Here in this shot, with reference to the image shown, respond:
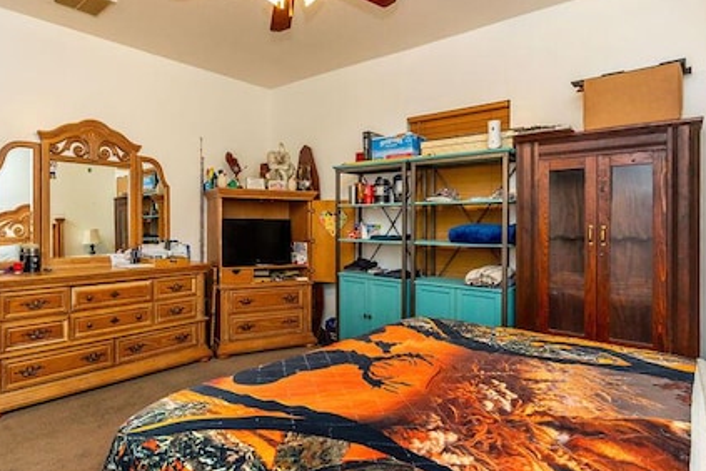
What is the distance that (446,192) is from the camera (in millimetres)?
3747

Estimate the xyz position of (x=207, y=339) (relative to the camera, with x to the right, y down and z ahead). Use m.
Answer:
(-1.37, 0.98, 4.14)

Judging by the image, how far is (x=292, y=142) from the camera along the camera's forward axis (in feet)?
16.3

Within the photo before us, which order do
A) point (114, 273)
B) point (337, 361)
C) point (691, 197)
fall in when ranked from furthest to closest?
point (114, 273)
point (691, 197)
point (337, 361)

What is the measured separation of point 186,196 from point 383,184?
1.87 metres

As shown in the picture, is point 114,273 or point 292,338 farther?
point 292,338

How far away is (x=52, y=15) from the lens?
325cm

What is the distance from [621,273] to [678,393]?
58.1 inches

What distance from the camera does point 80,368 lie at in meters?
3.02

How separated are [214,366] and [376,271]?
1.61 meters

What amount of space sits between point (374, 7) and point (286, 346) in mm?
2895

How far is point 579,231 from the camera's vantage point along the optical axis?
2.97m

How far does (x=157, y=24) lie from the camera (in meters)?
3.44

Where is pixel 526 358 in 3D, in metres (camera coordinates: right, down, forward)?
(0.64, 0.47, 1.80)

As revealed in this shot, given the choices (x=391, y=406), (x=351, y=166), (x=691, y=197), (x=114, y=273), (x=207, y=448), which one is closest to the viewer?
(x=207, y=448)

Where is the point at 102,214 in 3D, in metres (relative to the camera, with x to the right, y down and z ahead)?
(-2.10, -0.17, 3.66)

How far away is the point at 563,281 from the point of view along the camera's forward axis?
3.00m

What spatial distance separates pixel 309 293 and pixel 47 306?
2244 millimetres

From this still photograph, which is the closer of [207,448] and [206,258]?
[207,448]

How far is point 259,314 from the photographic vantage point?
417cm

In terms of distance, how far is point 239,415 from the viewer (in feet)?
3.86

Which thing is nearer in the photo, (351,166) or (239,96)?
(351,166)

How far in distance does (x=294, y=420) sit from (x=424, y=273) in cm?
295
